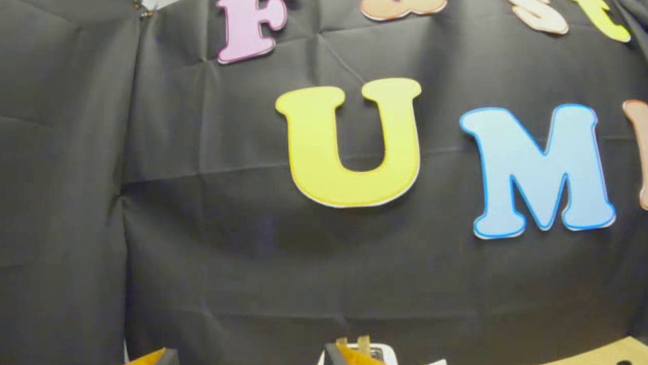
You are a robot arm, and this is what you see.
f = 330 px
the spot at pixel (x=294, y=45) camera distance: 0.85 meters
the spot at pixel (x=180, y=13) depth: 0.96 meters
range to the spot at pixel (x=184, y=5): 0.97 meters
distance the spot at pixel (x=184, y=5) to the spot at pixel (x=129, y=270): 1.07 meters
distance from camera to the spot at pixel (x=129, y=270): 0.78 meters
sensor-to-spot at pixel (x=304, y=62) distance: 0.83 meters
